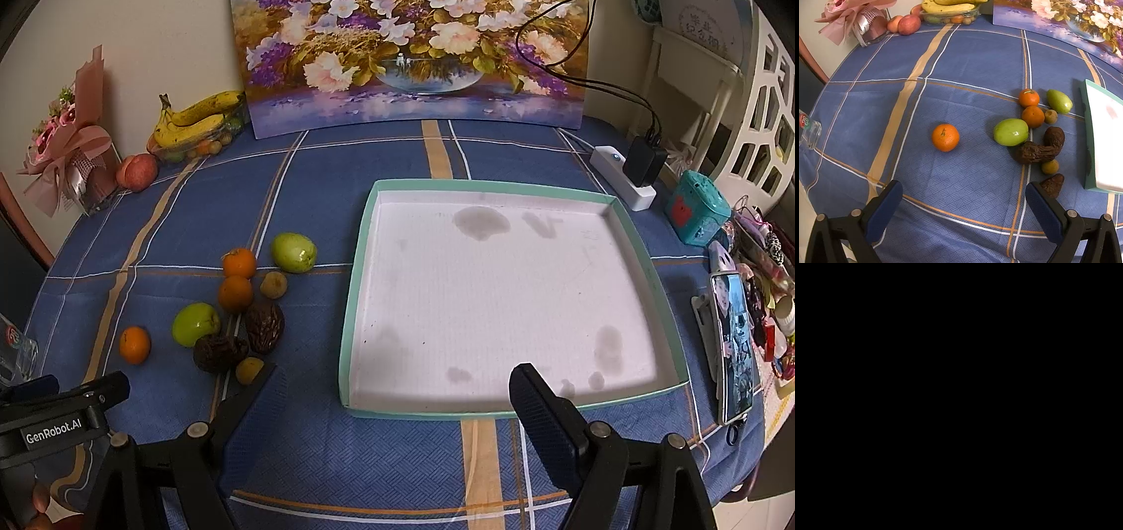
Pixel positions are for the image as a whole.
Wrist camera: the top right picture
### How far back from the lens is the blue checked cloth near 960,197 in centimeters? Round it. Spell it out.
Eighteen centimetres

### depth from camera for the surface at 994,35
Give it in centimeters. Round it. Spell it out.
Thirty-two centimetres

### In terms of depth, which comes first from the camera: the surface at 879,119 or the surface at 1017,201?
The surface at 1017,201

